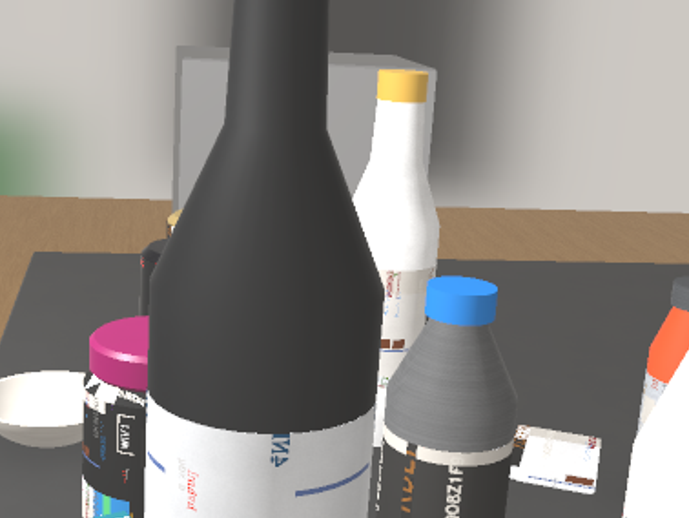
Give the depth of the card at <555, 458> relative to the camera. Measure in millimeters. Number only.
682

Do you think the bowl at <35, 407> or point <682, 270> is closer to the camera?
bowl at <35, 407>

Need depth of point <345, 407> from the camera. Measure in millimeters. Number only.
331

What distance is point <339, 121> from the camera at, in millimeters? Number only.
2069

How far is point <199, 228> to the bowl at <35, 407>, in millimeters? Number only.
407

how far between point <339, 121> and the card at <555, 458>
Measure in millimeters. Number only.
1447

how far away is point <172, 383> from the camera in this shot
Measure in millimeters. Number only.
328

